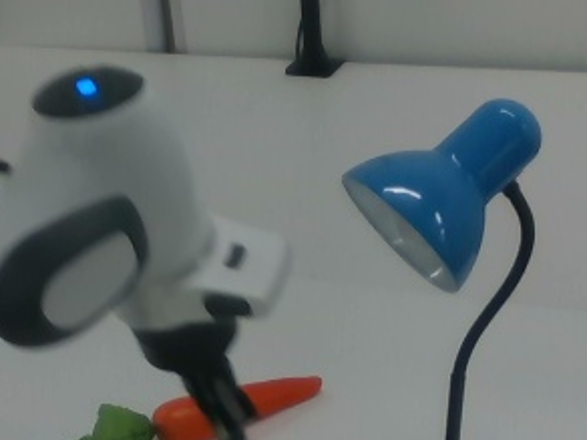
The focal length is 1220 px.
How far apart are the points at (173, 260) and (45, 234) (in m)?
0.111
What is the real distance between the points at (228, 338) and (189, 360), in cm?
3.2
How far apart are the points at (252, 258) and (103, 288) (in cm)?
11.9
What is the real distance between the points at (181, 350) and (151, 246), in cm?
10.3
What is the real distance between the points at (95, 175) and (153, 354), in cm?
17.9
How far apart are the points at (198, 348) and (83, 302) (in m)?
0.143
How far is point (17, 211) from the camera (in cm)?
71.2
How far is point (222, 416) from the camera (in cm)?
88.9
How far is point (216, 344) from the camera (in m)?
0.859
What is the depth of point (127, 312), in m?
0.825
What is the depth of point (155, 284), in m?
0.797
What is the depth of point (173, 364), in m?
0.862
